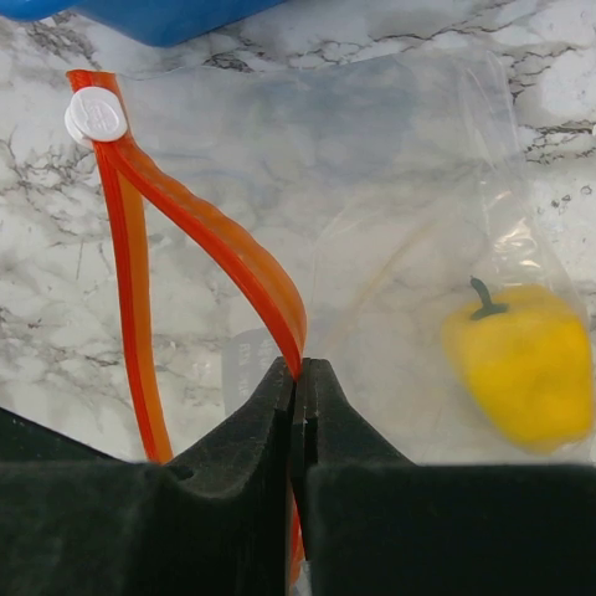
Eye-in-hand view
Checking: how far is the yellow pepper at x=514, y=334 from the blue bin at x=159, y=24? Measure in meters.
0.297 meters
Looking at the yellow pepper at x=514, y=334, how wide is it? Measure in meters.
Close to 0.071 meters.
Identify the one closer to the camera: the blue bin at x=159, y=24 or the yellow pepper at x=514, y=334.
It looks like the yellow pepper is nearer.
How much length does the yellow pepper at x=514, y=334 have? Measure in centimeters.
I'd guess 11.0 centimeters.
